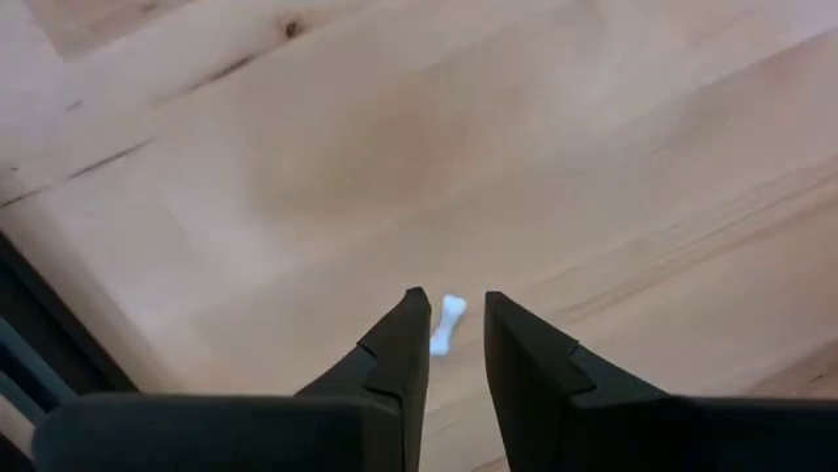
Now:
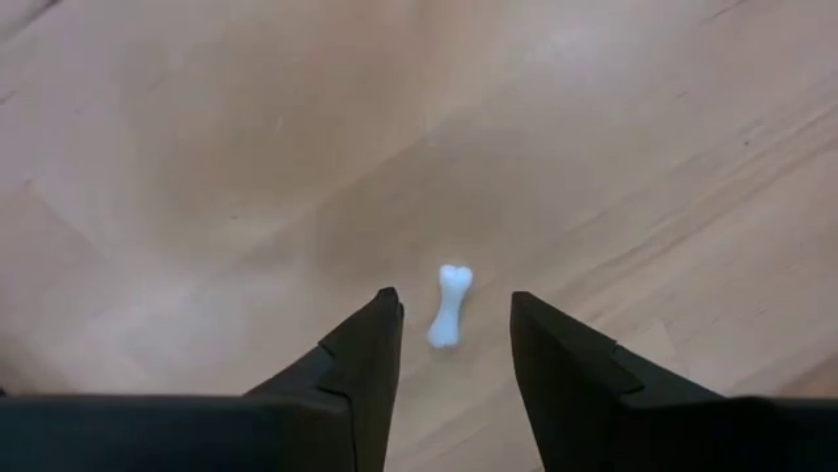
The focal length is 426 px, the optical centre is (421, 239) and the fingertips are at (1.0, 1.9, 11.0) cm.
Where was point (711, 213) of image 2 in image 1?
[642, 283]
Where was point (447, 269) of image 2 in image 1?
[448, 297]
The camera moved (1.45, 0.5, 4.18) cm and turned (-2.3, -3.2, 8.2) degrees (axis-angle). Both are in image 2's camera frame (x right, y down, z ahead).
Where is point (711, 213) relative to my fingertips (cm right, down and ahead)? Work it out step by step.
In image 1: (642, 283)
Lens distortion: small
With the camera's turn undone = (642, 283) rotated by (2.3, 3.2, -8.2) degrees = (676, 232)
Parallax in x = 676 - 711 = -35 px
Pixels from centre = 676 - 421 = 255 px
Depth = (focal length * move right - pixels from centre * move ahead) / parallax = (426 * 1.45 - 255 * 4.18) / (-35) = (617.7 - 1065.9) / (-35) = -448.2 / (-35) = 12.8 cm
Right of the camera = (x - centre x) * depth / focal length = (711 - 421) * 12.8 / 426 = 8.7 cm
Down from the camera = (y - centre y) * depth / focal length = (213 - 239) * 12.8 / 426 = -0.8 cm
From the fingertips = (right, down, depth) - fingertips = (8.7, -0.8, 12.8) - (1.0, 1.9, 11.0) = (7.7, -2.7, 1.8) cm
If I closed now, would that point be between the fingertips? no
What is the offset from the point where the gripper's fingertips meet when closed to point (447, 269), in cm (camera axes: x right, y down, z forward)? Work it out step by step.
In image 1: (448, 297)
Lens distortion: small
With the camera's turn undone = (448, 297) rotated by (2.3, 3.2, -8.2) degrees = (479, 274)
Parallax in x = 479 - 447 = 32 px
Pixels from centre = 479 - 421 = 58 px
Depth = (focal length * move right - pixels from centre * move ahead) / parallax = (426 * 1.45 - 58 * 4.18) / 32 = (617.7 - 242.44) / 32 = 375.26 / 32 = 11.7 cm
Right of the camera = (x - centre x) * depth / focal length = (447 - 421) * 11.7 / 426 = 0.7 cm
Down from the camera = (y - centre y) * depth / focal length = (269 - 239) * 11.7 / 426 = 0.8 cm
From the fingertips = (right, down, depth) - fingertips = (0.7, 0.8, 11.7) - (1.0, 1.9, 11.0) = (-0.3, -1.1, 0.7) cm
If I closed now, would that point be between the fingertips? maybe
